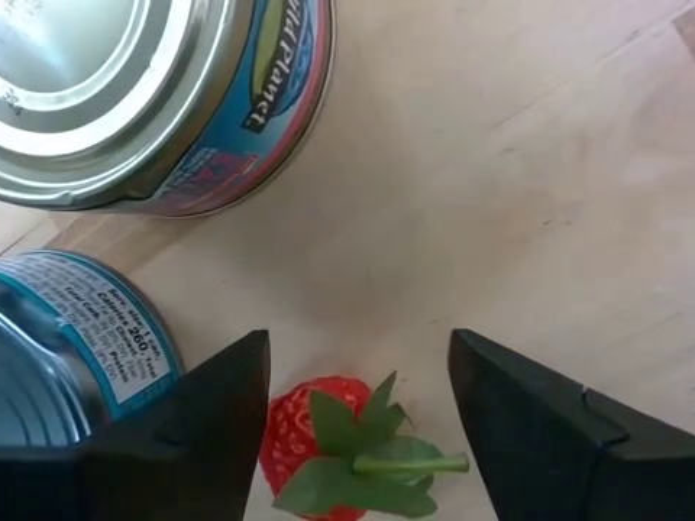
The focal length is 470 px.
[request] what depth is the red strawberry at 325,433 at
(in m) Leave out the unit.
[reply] 0.102
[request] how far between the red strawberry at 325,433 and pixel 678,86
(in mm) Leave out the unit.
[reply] 101
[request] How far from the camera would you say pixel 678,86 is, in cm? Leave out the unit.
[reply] 9.6
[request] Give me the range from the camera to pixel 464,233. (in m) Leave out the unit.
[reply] 0.107
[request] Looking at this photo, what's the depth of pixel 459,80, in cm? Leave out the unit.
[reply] 10.3
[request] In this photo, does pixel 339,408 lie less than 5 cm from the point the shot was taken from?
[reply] no
